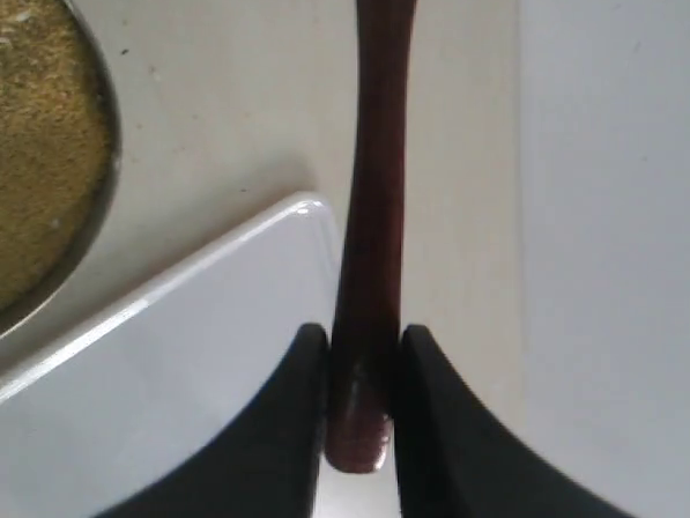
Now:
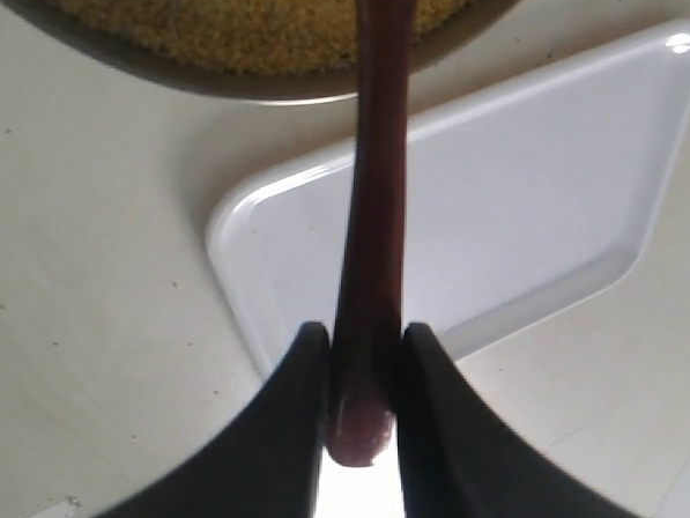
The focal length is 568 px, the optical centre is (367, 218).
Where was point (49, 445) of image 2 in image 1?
out of view
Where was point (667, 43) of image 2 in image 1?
[293, 209]
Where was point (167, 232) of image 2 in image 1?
out of view
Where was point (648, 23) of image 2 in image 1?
[277, 200]
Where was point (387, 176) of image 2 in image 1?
moved
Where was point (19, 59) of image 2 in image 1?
out of view
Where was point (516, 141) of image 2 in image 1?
[201, 305]
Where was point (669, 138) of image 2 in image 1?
[334, 266]
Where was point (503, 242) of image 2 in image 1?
[226, 381]
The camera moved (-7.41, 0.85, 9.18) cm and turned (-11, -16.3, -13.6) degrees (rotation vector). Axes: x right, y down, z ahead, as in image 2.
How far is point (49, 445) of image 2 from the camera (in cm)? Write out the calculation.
Same point in image 1: out of view, so can't triangulate
Depth by eye: about 26.7 cm
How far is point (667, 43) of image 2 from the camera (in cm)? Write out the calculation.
Same point in image 1: (293, 209)
Lens distortion: small
With the camera's turn undone = (293, 209) rotated by (11, 16.3, 13.6) degrees = (473, 100)
Parallax in x = 473 - 667 = -194 px
Pixels from centre = 473 - 367 = 106 px
Depth = (focal length * move right - pixels from centre * move ahead) / parallax = (568 * (-7.41) - 106 * 9.18) / (-194) = (-4208.88 - 973.08) / (-194) = -5181.96 / (-194) = 26.7 cm
